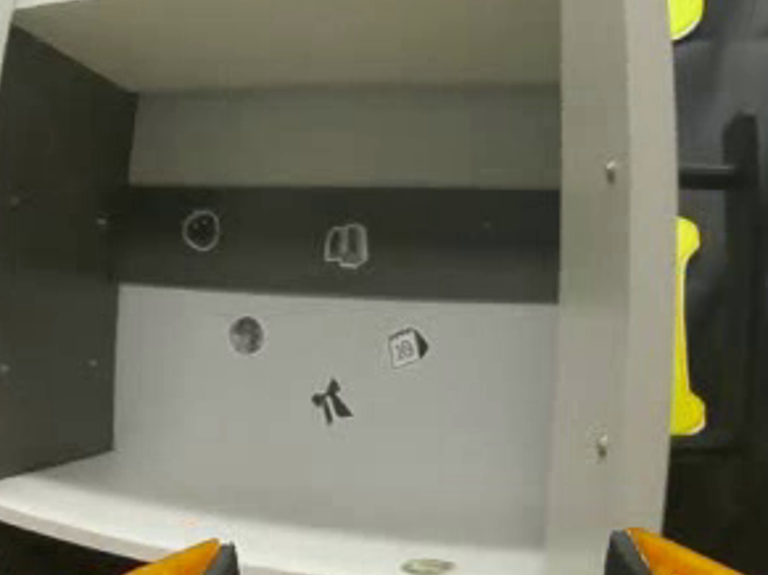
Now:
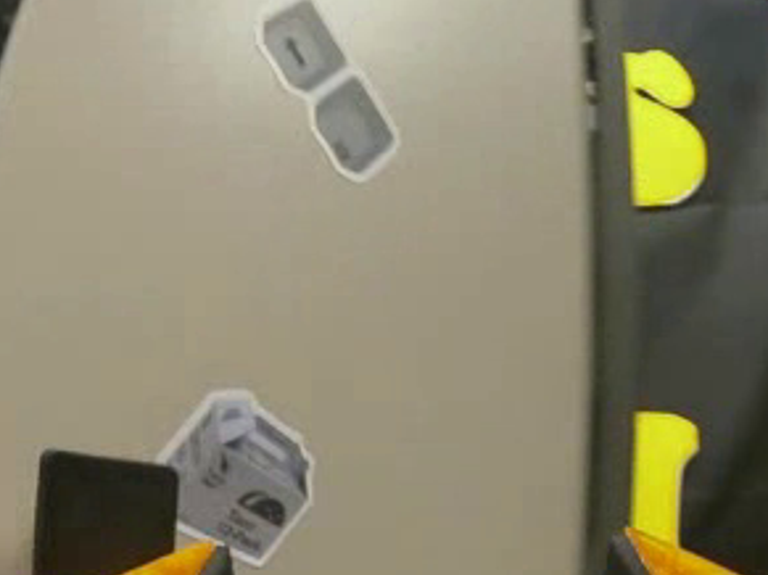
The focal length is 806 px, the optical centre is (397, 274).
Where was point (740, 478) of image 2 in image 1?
[735, 273]
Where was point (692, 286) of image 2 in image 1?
[695, 109]
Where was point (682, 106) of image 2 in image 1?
out of view
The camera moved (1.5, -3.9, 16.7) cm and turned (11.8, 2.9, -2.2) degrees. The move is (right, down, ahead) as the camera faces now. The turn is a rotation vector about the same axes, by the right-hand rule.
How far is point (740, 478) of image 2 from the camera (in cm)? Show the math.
Same point in image 1: (735, 273)
Lens distortion: too large to triangulate
Estimated depth: about 76.6 cm
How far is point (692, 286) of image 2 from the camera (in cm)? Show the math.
Same point in image 1: (695, 109)
Lens distortion: too large to triangulate
Estimated depth: about 83.8 cm
